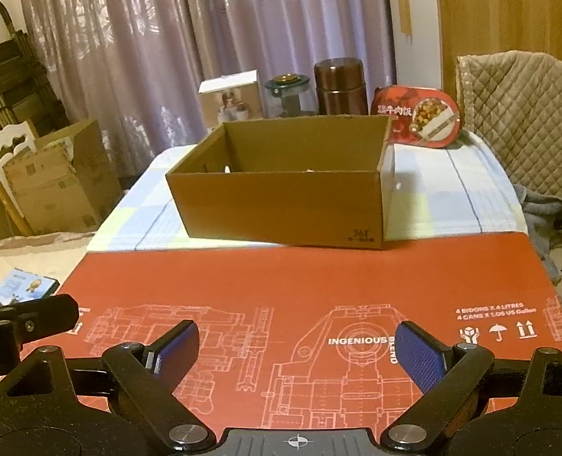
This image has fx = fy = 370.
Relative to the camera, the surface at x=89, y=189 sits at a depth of 1.3 meters.
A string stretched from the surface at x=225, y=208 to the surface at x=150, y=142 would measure 1.6 meters.
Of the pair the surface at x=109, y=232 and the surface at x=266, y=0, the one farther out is the surface at x=266, y=0.
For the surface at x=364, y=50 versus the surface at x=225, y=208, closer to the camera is the surface at x=225, y=208.
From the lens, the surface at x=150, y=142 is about 1.9 meters away.
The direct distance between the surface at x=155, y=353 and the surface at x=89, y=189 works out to 1.4 meters.
